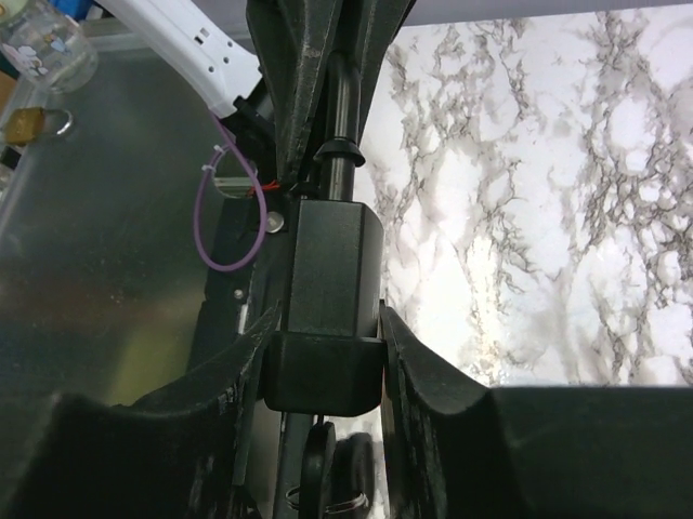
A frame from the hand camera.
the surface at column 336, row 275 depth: 4 inches
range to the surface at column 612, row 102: 21 inches
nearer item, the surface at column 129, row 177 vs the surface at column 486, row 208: the surface at column 486, row 208
